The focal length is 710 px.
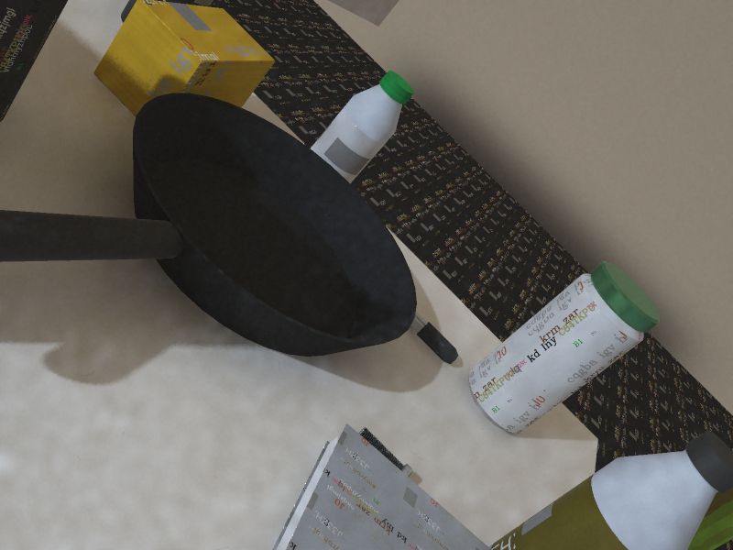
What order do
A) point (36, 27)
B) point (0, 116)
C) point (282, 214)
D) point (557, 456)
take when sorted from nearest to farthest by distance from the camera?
point (36, 27), point (0, 116), point (282, 214), point (557, 456)

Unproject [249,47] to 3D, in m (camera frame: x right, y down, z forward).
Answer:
(-0.099, -0.192, 0.603)

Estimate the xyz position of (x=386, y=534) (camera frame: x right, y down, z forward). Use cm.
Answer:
(1.1, 14.0, 38.4)

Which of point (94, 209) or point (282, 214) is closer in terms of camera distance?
point (94, 209)

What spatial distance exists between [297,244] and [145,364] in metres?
0.213

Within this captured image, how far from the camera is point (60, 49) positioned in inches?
21.48

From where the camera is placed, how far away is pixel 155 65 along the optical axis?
53.1cm

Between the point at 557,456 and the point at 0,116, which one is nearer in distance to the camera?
the point at 0,116

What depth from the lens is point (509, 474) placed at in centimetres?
55.4

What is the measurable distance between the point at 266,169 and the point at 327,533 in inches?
13.12

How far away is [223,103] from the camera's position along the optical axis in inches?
22.04

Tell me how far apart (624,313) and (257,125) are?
12.73 inches

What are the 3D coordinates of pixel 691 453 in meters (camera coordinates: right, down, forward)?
(0.172, 0.094, 0.378)

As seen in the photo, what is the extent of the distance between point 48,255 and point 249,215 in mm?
246

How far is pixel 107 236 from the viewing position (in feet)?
1.137

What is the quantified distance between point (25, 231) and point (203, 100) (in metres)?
0.272

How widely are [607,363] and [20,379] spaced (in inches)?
16.23

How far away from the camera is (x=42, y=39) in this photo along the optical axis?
0.400m

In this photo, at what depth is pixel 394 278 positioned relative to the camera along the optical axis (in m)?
0.573

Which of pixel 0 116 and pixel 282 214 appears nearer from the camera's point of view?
pixel 0 116

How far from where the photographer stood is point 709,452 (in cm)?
37.1

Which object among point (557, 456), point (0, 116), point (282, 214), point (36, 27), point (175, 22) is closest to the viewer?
point (36, 27)

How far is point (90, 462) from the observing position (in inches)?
12.60
